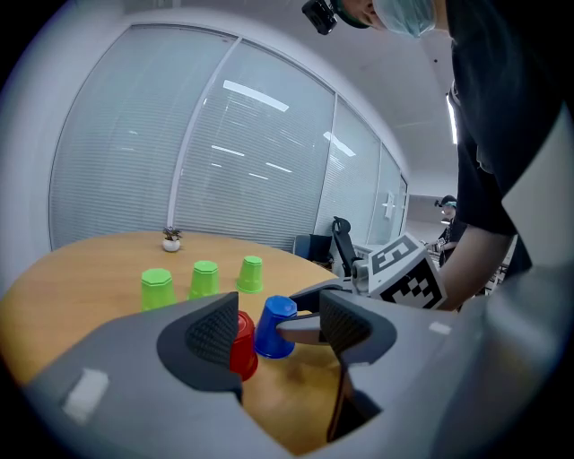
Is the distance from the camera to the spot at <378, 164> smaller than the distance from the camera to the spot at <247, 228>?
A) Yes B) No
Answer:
B
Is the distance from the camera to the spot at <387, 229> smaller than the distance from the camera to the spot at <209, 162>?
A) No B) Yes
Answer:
A
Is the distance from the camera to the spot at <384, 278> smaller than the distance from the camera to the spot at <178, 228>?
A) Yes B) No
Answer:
A
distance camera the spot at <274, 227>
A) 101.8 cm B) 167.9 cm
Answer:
A
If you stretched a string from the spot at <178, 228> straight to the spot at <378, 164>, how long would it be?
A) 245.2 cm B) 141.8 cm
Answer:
A
